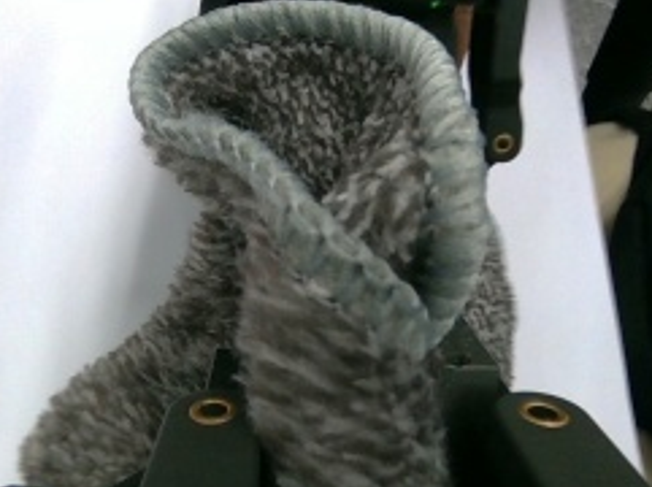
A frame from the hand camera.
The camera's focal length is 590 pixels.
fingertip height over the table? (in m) approximately 0.102 meters
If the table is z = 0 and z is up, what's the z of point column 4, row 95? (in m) approximately 0.000 meters
